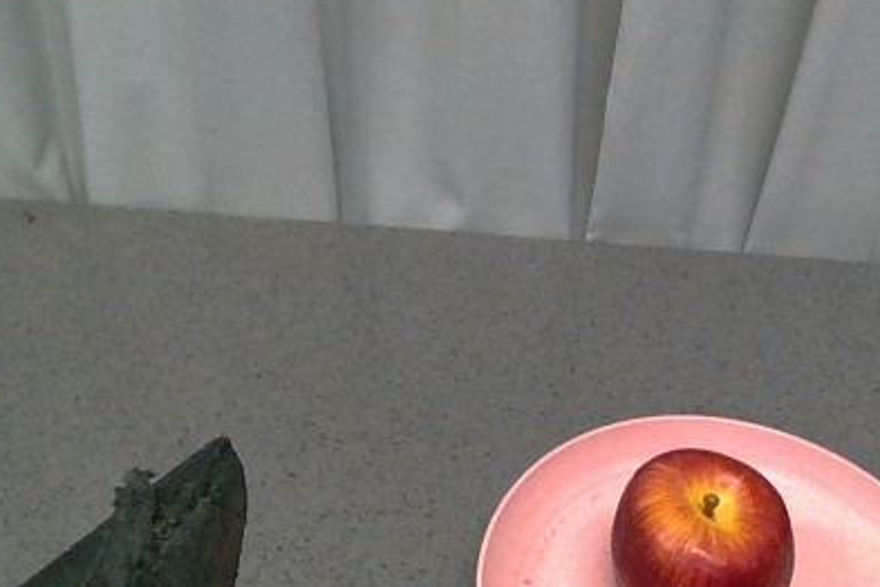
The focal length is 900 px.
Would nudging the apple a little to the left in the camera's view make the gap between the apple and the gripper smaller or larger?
smaller
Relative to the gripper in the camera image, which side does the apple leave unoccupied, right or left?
left
